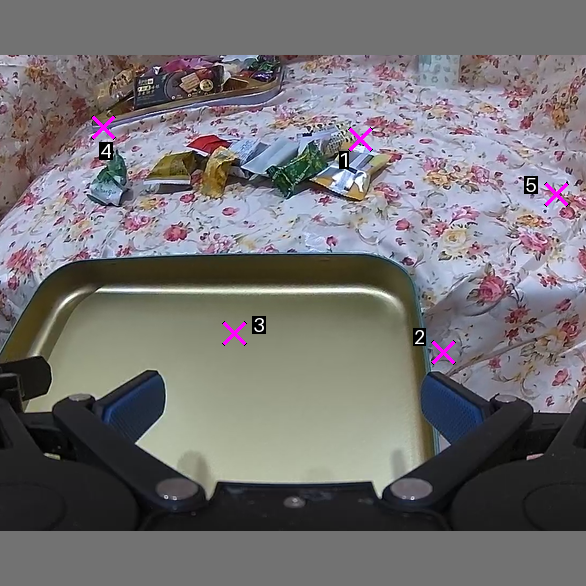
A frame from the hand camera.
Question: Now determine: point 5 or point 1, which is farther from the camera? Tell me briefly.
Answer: I'd go with point 1.

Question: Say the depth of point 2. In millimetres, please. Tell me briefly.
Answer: It's roughly 296 mm from the lens.

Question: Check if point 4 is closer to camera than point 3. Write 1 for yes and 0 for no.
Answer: 0

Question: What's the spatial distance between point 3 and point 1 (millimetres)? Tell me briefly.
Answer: About 277 mm.

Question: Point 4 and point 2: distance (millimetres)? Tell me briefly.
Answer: roughly 554 mm

